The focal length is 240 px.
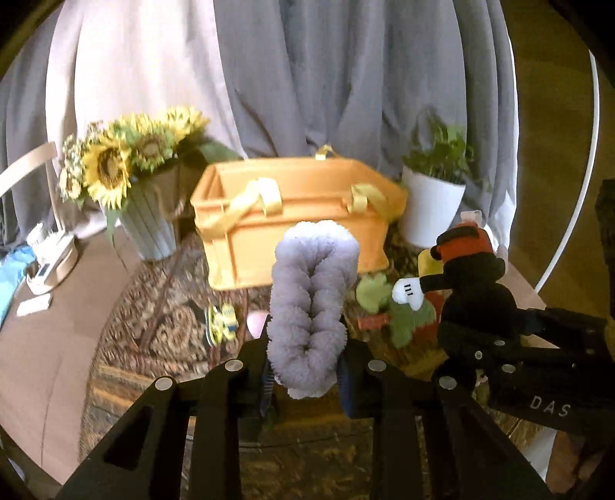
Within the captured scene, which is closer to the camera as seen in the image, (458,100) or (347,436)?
(347,436)

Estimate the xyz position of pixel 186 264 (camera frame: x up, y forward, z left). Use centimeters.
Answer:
(-0.5, 37.8, 20.6)

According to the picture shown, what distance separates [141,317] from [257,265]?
7.72 inches

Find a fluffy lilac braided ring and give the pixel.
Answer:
[313, 304]

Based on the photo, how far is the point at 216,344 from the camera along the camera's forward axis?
261 millimetres

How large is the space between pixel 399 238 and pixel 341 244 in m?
0.411

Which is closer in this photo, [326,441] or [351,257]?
[351,257]

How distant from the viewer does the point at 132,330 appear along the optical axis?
261 mm

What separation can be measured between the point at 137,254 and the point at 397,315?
485mm

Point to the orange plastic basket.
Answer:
(296, 219)

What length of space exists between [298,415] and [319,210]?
9.47 inches

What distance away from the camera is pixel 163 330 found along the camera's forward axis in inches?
10.63

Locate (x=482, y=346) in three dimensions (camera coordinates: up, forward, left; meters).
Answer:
(-0.046, 0.096, -0.097)

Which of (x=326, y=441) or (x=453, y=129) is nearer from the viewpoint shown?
(x=326, y=441)

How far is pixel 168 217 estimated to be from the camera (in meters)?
0.350

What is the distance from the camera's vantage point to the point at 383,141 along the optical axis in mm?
530

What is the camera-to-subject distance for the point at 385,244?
46.0 centimetres

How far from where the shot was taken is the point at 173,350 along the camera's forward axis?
0.818ft

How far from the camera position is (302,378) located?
8.2 centimetres
